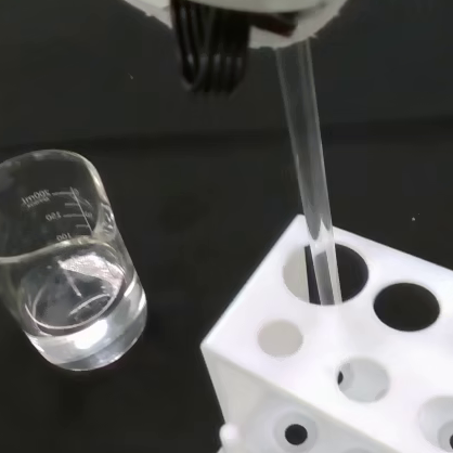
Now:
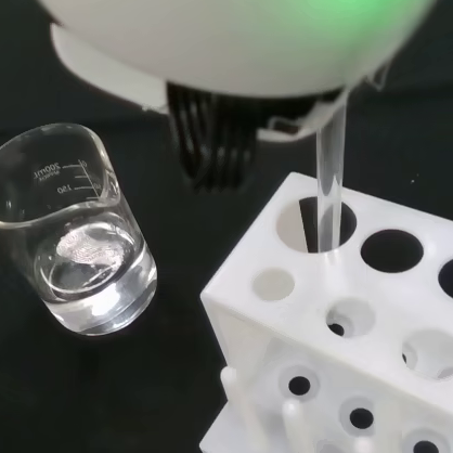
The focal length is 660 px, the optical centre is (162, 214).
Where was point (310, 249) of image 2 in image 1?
[313, 298]
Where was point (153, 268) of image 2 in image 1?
[143, 298]
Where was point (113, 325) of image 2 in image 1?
[99, 360]
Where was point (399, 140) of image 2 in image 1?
[399, 174]
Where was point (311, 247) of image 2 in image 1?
[313, 295]
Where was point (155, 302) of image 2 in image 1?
[145, 336]
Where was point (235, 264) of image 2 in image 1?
[239, 314]
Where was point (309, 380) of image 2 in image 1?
[306, 430]
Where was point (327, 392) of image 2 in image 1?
[326, 444]
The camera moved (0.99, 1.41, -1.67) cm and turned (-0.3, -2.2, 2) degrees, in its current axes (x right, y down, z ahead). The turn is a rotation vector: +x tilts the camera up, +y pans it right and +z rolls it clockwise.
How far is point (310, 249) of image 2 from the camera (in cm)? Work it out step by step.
Match in image 1: (313, 298)
Lens distortion: small
Without the rotation = (313, 298) rotated by (0.3, 2.2, -2) degrees = (343, 289)
Shift in y = 289 − 249 = 40 px
Pixels from centre = 289 − 214 = 75 px
Depth = (focal length × move down − pixels from centre × move ahead) ÷ shift = (660 × 1.41 − 75 × (-1.67)) ÷ 40 = (930.6 − (-125.25)) ÷ 40 = 1055.85 ÷ 40 = 26.4 cm
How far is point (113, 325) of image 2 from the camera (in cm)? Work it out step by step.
Match in image 1: (99, 360)
Lens distortion: small
Without the rotation = (99, 360) rotated by (0.3, 2.2, -2) degrees = (130, 358)
Shift in y = 358 − 325 = 33 px
Pixels from centre = 358 − 214 = 144 px
Depth = (focal length × move down − pixels from centre × move ahead) ÷ shift = (660 × 1.41 − 144 × (-1.67)) ÷ 33 = (930.6 − (-240.48)) ÷ 33 = 1171.08 ÷ 33 = 35.5 cm
